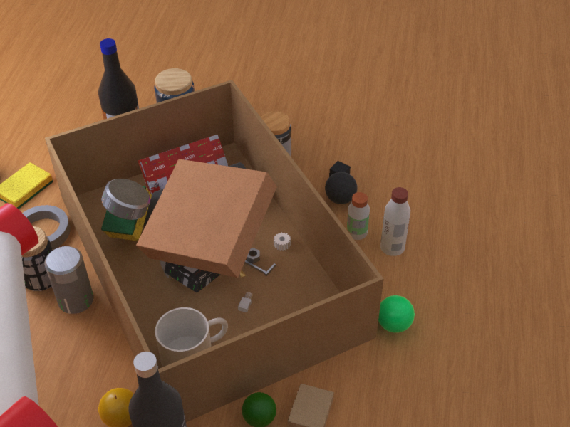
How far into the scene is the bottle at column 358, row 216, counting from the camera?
1.58 metres.
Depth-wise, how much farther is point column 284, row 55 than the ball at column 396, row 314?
0.63 metres.
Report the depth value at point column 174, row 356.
1.36 metres.
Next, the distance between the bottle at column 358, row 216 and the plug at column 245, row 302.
0.28 metres.
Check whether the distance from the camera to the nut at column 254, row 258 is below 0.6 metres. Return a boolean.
False
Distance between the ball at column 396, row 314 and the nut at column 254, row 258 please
0.30 metres.
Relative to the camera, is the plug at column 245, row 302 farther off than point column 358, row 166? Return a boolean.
False
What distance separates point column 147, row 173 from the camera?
1.66 metres.
